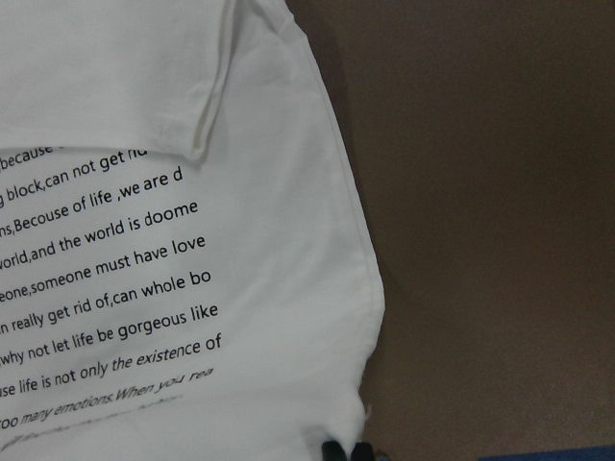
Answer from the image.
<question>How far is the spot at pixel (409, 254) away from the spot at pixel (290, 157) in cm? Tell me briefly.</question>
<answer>roughly 9.3 cm</answer>
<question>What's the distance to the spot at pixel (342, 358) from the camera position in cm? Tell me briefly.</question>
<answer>23.9 cm.</answer>
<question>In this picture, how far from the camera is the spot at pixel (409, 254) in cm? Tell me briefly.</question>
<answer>26.2 cm or so.</answer>
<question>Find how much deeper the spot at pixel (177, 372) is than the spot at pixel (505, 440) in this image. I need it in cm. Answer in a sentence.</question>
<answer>The spot at pixel (177, 372) is 3.9 cm farther back.</answer>
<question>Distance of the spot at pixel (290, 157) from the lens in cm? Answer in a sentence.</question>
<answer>It's roughly 27.1 cm from the lens.</answer>
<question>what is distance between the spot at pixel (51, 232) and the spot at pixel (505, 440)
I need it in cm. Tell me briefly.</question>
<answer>roughly 32.2 cm</answer>
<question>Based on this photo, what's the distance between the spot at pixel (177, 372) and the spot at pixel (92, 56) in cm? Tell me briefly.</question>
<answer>21.8 cm or so.</answer>
